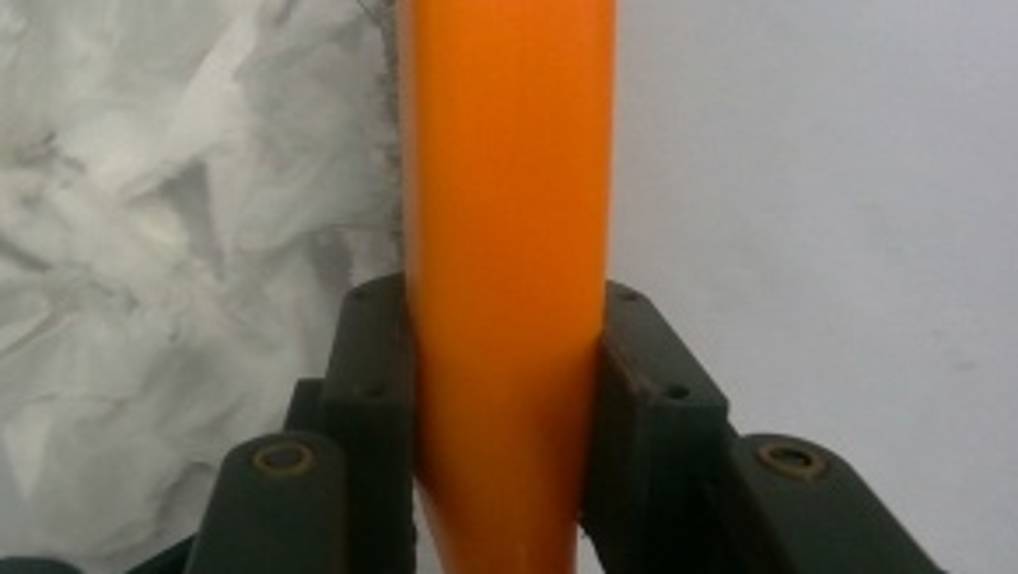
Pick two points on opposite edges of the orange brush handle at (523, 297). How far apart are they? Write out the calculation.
Physical size ≈ 2.2 cm
Opposite edges: (411, 297), (599, 297)
Apparent size = 599 − 411 = 188 px
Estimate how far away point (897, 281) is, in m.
0.169
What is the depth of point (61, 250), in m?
0.161
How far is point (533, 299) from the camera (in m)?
0.086
